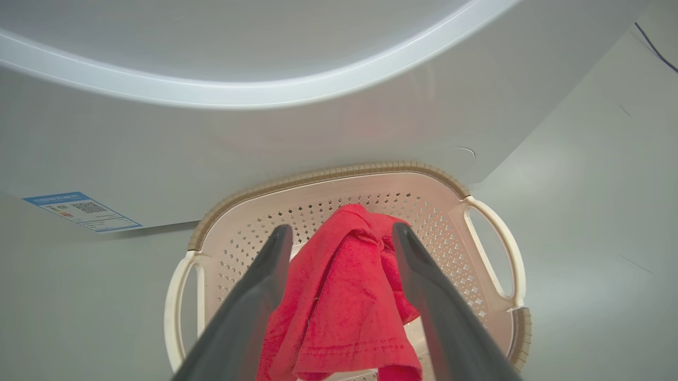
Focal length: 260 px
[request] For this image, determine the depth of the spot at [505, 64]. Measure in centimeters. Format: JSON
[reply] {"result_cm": 20.2}
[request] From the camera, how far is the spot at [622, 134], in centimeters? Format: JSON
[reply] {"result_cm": 52.1}
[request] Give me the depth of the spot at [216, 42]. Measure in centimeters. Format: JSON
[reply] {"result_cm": 16.8}
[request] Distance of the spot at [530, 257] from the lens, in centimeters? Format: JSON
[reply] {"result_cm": 39.0}
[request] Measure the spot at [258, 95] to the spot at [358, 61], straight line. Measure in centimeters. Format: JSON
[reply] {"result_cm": 8.2}
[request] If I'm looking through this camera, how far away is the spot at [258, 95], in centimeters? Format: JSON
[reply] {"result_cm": 19.9}
